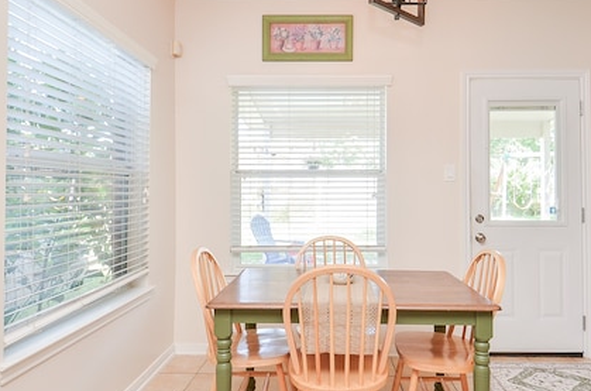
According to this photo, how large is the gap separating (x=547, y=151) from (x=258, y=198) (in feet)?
7.27

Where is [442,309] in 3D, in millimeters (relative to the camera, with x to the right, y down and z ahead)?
(620, 481, 1653)

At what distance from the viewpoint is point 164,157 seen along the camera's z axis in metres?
2.99

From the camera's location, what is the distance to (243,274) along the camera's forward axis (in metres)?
2.31

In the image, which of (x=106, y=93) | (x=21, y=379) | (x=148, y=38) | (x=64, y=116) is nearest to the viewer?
(x=21, y=379)

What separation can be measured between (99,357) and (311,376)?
3.78ft

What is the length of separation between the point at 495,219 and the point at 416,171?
693 mm

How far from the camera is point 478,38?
9.75ft

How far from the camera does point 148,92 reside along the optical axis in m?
2.77

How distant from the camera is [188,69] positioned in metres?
3.19

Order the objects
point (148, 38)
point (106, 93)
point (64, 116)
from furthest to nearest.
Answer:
point (148, 38) > point (106, 93) > point (64, 116)

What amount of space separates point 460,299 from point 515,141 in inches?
70.3

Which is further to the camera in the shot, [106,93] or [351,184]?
[351,184]

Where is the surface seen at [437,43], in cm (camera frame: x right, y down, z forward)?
(108, -114, 299)

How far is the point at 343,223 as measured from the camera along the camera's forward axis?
3.06 meters

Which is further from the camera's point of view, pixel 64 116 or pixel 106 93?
pixel 106 93

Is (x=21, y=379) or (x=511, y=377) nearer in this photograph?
(x=21, y=379)

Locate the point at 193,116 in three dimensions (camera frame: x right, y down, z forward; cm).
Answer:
(-76, -60, 319)

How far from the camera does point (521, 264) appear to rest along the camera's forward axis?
289cm

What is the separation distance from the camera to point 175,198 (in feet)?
10.4

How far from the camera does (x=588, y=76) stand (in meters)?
2.87

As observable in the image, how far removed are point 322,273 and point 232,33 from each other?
2.33 m

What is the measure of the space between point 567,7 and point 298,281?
3.03m
